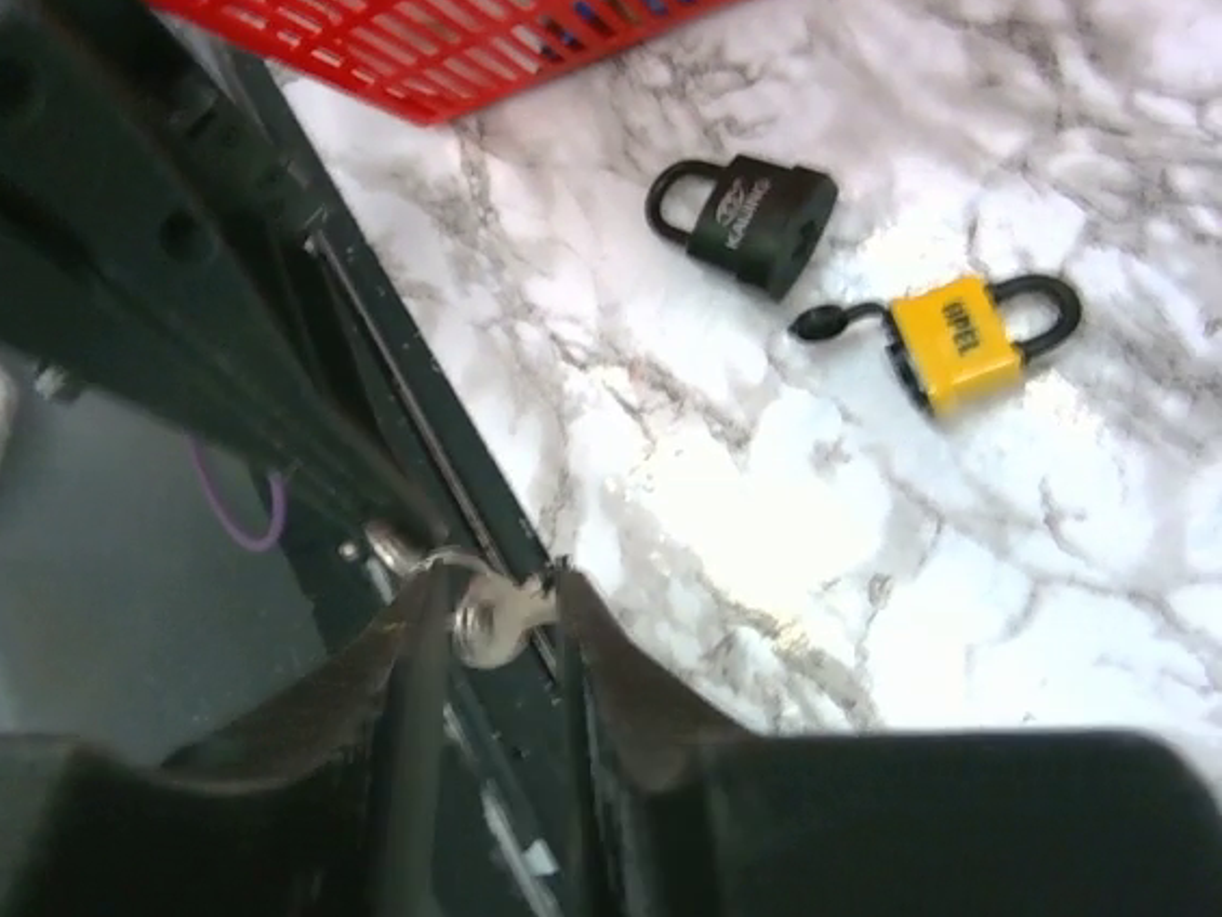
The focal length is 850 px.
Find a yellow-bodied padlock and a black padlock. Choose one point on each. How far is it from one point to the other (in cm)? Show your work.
Yellow-bodied padlock: pixel (950, 349), depth ≈ 32.2 cm
Black padlock: pixel (768, 210), depth ≈ 36.7 cm
Offset across the image ≈ 8.8 cm
Depth offset = 36.7 - 32.2 = 4.5 cm
Distance = √(offset across the image² + depth offset²) = √(8.8² + 4.5²) = 9.9 cm
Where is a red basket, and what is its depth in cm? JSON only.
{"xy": [431, 35], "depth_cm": 41.7}
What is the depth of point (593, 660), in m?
0.10
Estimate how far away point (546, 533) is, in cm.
44.2
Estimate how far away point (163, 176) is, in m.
0.14
